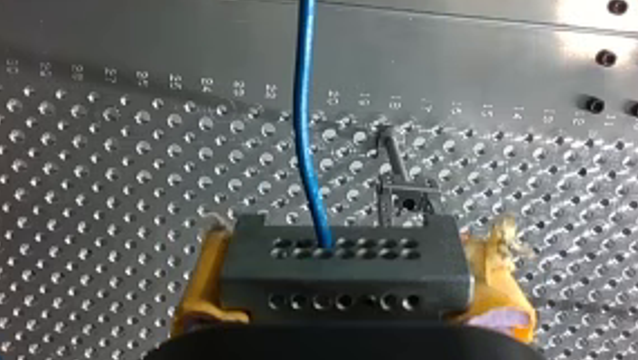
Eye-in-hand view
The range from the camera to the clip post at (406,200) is 338 millimetres.
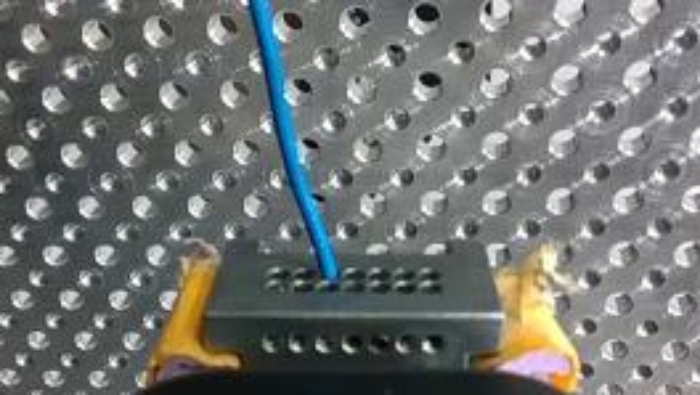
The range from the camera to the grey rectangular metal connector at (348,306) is 120 millimetres.
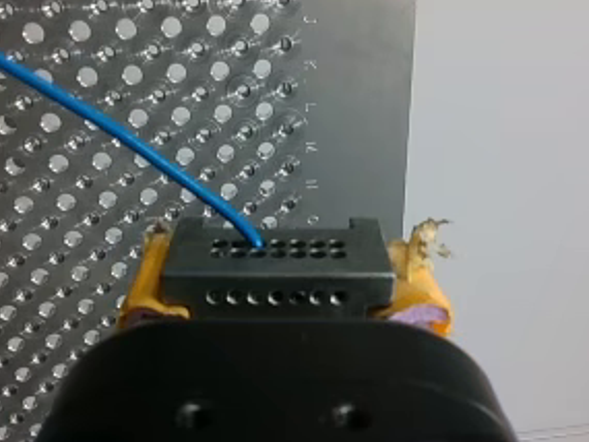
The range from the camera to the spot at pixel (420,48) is 382 millimetres.
